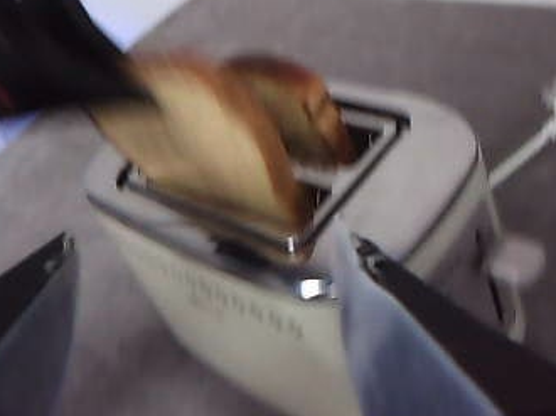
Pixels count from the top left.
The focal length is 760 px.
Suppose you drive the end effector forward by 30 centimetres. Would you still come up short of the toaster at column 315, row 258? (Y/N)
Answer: N
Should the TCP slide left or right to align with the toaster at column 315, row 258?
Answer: right
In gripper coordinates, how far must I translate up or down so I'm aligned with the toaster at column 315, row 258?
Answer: down by 13.6 centimetres
